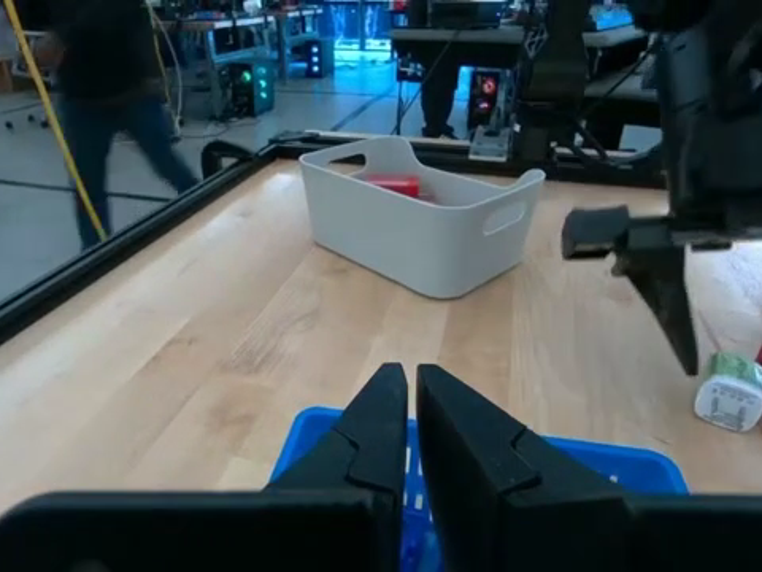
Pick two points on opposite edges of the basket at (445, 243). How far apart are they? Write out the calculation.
Physical size ≈ 20.0 cm
Edge pixels: (305, 191), (523, 242)
Size in the image = √((523 − 305)² + (242 − 191)²) = 224 px
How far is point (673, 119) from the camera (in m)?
0.306
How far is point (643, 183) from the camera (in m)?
0.658
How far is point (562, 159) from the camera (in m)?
0.700
